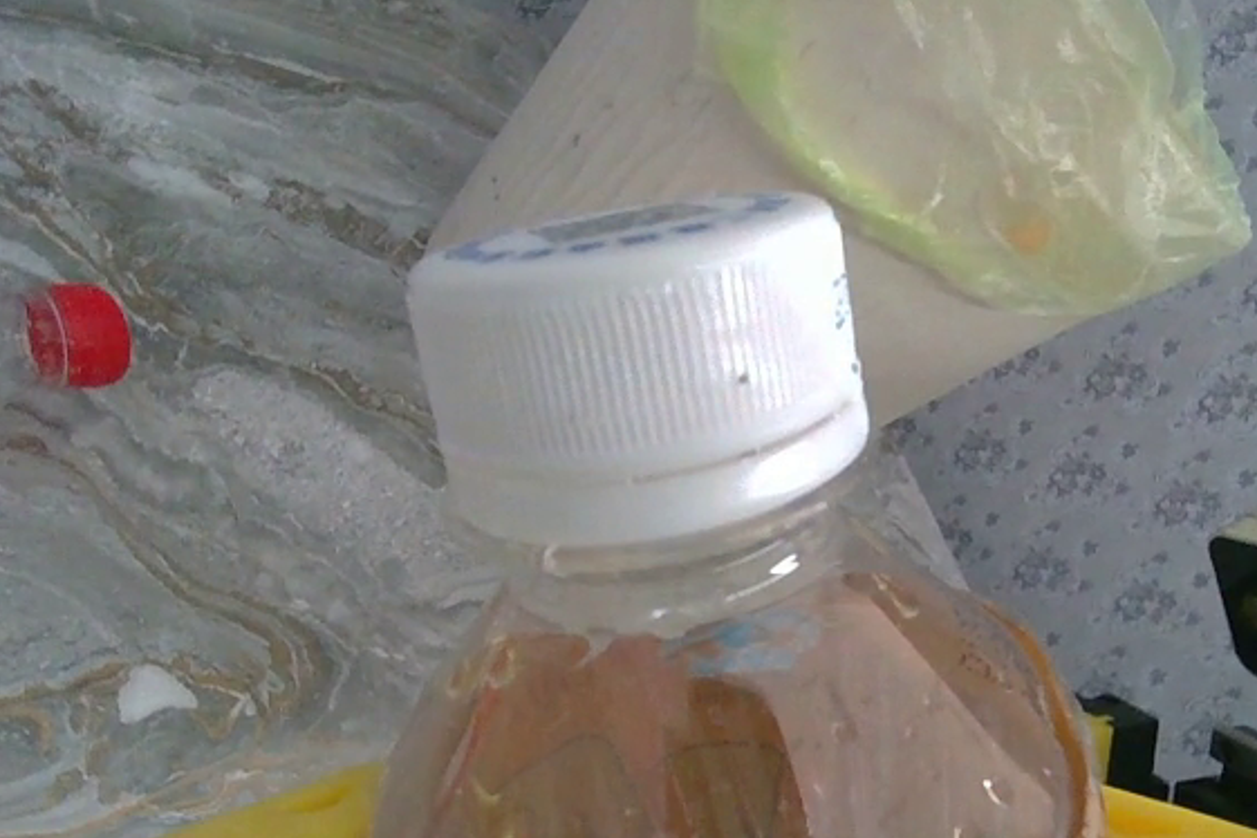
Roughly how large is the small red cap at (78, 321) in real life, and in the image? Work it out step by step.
Real size ≈ 3.2 cm
Edge pixels: (78, 283), (78, 388)
Size in the image = 388 − 283 = 105 px
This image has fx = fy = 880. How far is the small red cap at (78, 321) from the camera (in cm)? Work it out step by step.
Distance from the camera = focal length × real size ÷ size in the image = 880 × 3.2 ÷ 105 = 26.8 cm
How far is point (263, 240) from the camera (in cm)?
38.2
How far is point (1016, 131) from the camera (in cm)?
25.6
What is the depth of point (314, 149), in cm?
42.8
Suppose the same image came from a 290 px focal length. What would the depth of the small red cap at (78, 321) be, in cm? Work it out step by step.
Distance from the camera = focal length × real size ÷ size in the image = 290 × 3.2 ÷ 105 = 8.8 cm
